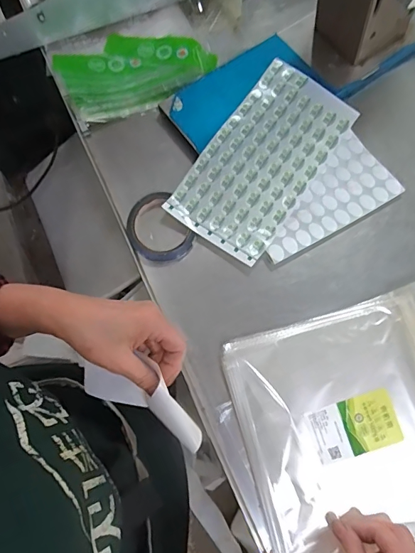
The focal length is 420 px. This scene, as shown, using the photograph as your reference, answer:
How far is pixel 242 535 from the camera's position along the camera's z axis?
1.067 metres

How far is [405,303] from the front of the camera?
1.634 feet

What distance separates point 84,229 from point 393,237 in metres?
0.949

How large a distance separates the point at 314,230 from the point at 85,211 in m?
0.875

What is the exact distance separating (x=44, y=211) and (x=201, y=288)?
34.29 inches

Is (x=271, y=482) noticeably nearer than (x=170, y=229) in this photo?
Yes

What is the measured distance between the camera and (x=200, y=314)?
54.0 cm

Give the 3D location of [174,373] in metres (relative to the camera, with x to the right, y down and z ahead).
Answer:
(-0.032, 0.093, 0.409)

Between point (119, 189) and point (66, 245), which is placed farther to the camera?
point (66, 245)

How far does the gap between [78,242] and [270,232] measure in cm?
87.9

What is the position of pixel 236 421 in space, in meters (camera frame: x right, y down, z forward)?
(0.033, 0.164, 0.482)

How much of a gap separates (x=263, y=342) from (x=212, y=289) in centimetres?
9.8

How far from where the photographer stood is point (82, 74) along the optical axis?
580 mm

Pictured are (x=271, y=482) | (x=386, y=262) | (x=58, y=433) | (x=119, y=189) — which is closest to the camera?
(x=58, y=433)

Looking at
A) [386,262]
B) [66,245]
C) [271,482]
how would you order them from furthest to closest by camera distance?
[66,245] → [386,262] → [271,482]

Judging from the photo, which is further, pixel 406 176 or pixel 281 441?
pixel 406 176

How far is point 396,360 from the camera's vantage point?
482 mm

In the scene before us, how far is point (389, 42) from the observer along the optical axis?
0.615 metres

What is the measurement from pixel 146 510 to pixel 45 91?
96.1cm

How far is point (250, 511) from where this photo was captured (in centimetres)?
46.1

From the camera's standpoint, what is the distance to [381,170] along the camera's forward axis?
57.4 centimetres

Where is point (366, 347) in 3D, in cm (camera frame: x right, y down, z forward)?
(18.4, 8.3, 49.1)

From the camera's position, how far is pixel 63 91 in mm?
564
